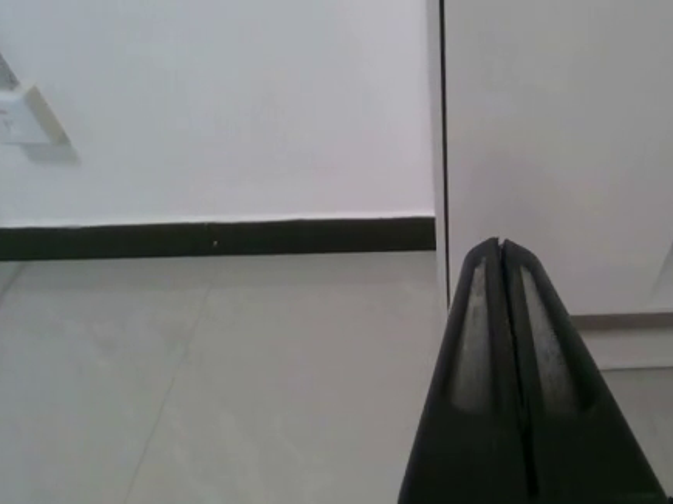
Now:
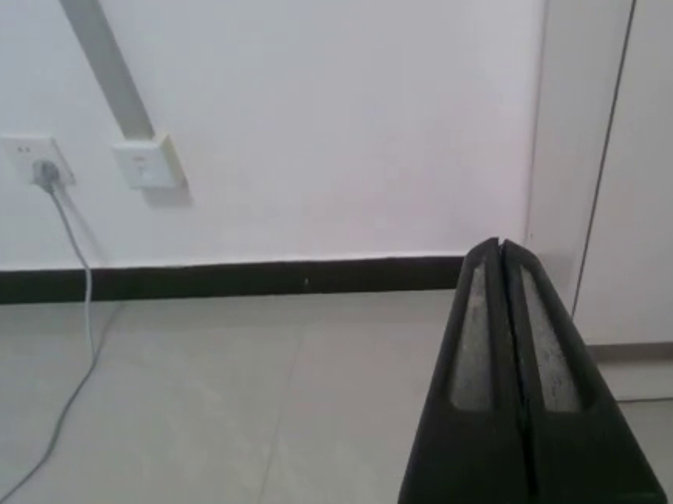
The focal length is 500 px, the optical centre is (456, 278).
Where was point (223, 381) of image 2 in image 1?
[116, 344]
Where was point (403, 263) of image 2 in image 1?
[307, 225]
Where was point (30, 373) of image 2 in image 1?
out of view
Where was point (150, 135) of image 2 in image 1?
[12, 85]
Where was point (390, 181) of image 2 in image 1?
[282, 139]
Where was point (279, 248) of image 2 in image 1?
[176, 208]
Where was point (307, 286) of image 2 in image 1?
[210, 248]
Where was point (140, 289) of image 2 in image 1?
[38, 250]
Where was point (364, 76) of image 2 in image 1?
[235, 24]
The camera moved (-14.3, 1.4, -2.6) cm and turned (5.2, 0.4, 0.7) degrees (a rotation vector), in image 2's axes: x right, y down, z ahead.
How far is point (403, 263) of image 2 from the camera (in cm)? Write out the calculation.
In image 1: (307, 225)
Lens distortion: small
Without the rotation = (307, 225) rotated by (-5.2, -0.4, -0.7) degrees = (304, 272)
Shift in x = 304 - 403 = -99 px
Pixels from centre = 304 - 456 = -152 px
Depth = (focal length * move right - pixels from centre * move ahead) / shift = (500 * (-14.3) - (-152) * (-2.6)) / (-99) = (-7150 - 395.2) / (-99) = -7545.2 / (-99) = 76.2 cm
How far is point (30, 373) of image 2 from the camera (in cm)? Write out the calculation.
In image 1: out of view, so can't triangulate
Depth ≈ 68.3 cm
